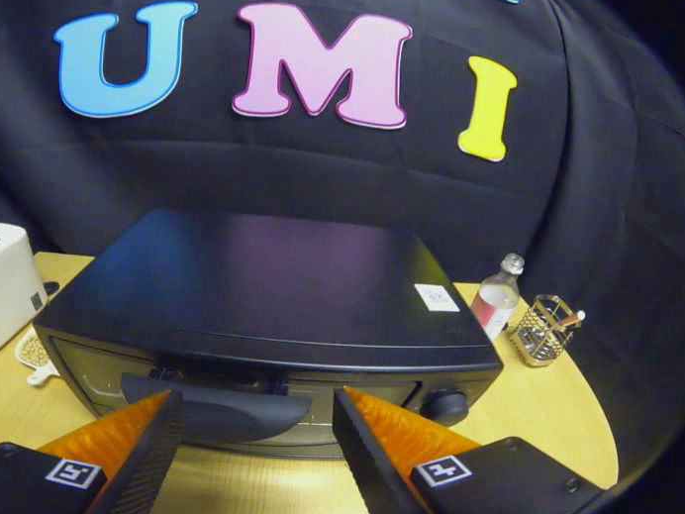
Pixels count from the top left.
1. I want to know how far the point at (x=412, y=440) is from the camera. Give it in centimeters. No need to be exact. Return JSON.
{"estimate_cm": 10}
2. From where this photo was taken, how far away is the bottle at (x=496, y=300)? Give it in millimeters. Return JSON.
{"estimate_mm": 420}
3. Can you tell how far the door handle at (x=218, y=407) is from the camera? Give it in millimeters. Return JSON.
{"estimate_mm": 139}
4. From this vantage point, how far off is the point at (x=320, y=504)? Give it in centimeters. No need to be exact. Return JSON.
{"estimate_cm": 21}
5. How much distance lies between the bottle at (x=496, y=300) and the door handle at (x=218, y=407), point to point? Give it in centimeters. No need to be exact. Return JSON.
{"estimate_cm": 40}
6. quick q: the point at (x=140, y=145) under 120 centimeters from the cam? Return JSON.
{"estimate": true}
